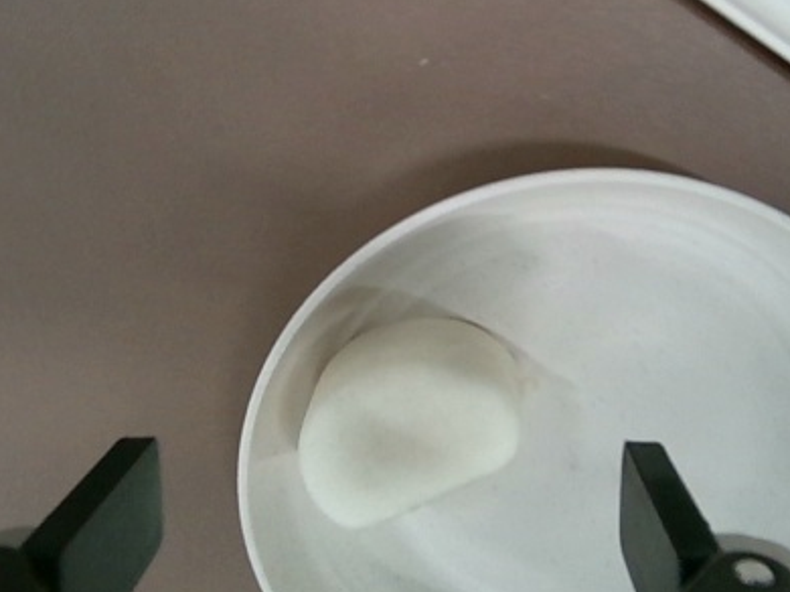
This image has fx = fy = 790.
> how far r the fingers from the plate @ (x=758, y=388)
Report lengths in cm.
12.4 centimeters
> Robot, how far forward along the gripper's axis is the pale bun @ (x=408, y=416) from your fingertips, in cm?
4.4 centimeters
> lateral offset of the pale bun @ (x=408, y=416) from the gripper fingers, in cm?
right by 0.2 centimeters
